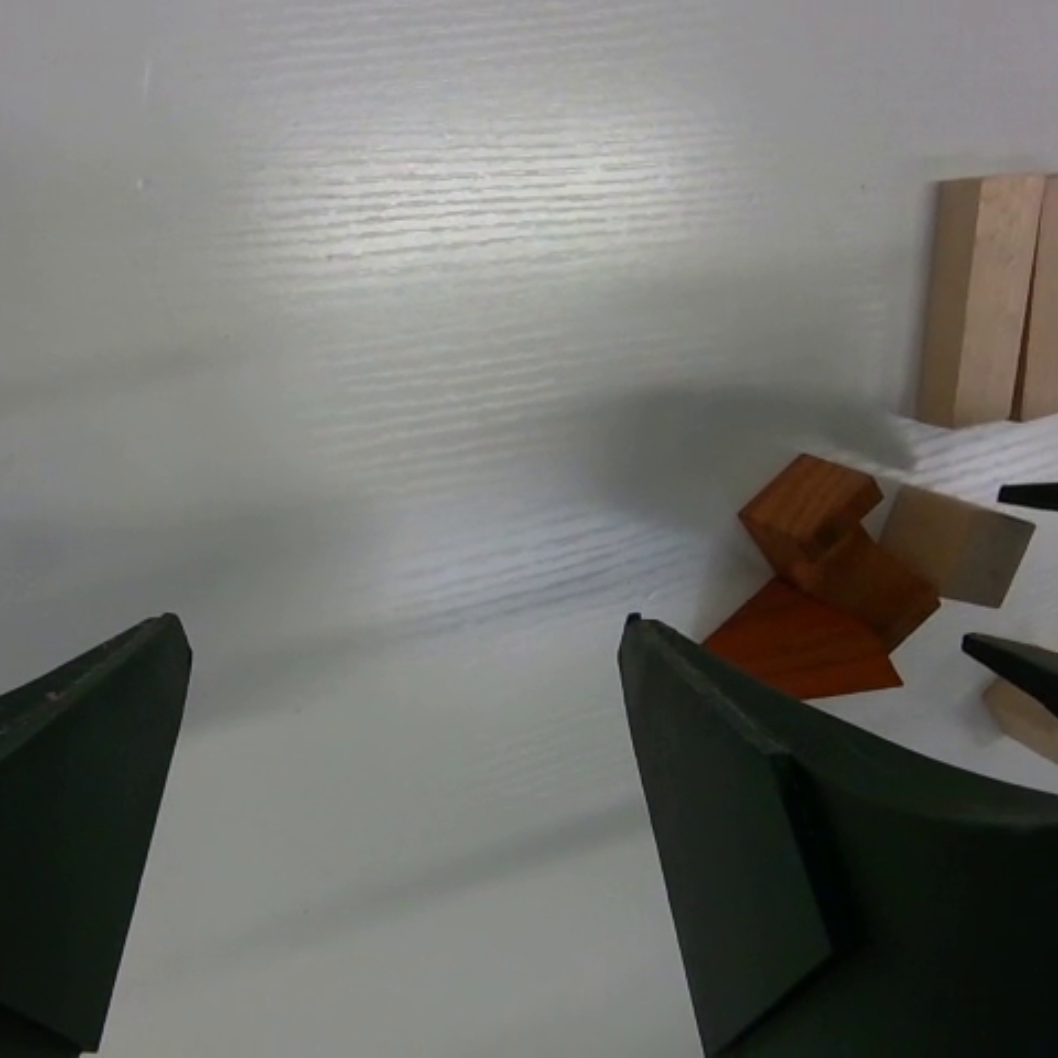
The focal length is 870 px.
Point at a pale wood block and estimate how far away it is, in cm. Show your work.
Location: (986, 225)
Endpoints: (968, 424), (991, 178)
Span in the image = sqrt((991 - 968)**2 + (424 - 178)**2) = 247 px
True span ~ 7.3 cm
Depth = focal length * true span / span in the image = 870 * 7.3 / 247 = 25.7 cm
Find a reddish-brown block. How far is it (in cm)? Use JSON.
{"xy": [805, 649], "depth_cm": 26.5}
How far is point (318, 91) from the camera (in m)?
0.196
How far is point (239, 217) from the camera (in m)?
0.199
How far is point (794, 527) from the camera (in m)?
0.253
